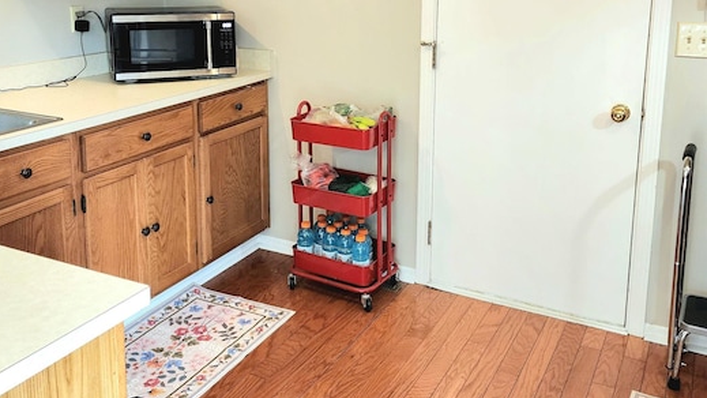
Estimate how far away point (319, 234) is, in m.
3.240
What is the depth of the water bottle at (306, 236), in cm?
327.1
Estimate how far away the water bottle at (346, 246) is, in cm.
314.6
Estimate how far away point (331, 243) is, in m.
3.189
